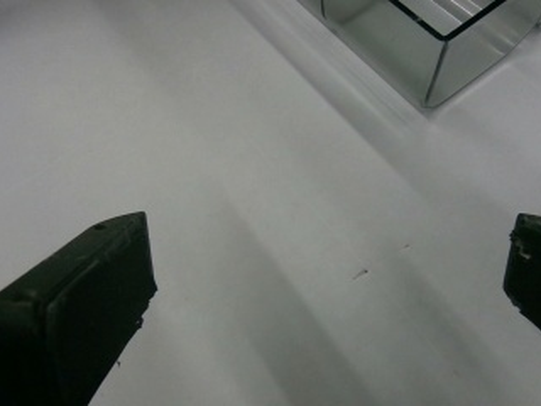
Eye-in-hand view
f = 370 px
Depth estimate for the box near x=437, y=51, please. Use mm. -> 112
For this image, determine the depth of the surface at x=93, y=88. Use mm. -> 186
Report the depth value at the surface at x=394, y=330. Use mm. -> 122
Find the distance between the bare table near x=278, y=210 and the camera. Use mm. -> 145
